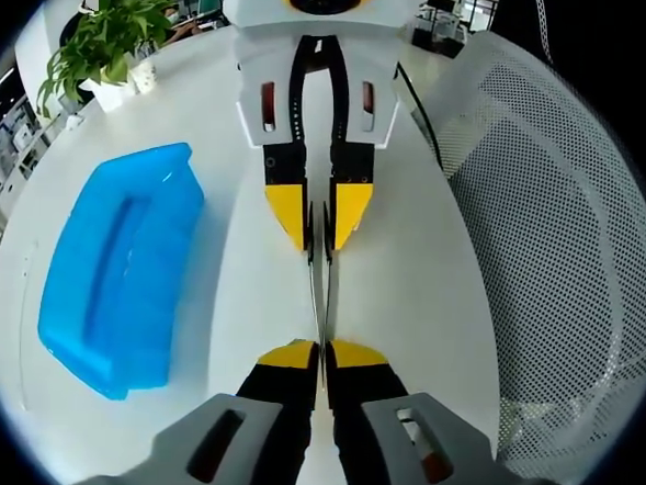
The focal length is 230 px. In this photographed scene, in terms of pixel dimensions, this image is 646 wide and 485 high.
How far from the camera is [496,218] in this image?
0.171 metres

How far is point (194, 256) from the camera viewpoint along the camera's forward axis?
14.8 cm

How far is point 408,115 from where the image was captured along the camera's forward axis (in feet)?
0.805

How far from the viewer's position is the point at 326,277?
0.475 ft

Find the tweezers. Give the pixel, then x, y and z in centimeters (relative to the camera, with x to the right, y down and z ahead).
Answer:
[320, 291], at (-0.1, 3.0, 14.0)

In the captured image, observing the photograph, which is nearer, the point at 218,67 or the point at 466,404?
the point at 466,404

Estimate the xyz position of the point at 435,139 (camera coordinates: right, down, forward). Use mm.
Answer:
(135, -121, 232)

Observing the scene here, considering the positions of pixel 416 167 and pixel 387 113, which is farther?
pixel 416 167

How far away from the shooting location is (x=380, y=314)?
0.133 metres

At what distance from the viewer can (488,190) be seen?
0.608ft

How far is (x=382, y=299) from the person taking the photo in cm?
13.8

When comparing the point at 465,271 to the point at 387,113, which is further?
the point at 465,271

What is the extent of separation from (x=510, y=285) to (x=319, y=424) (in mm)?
177

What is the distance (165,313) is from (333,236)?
117 millimetres

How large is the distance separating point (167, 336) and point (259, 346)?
2.43 inches

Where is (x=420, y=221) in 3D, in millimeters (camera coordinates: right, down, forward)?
(75, -16, 167)

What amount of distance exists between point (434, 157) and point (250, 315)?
0.219m

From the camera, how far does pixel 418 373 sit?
115mm
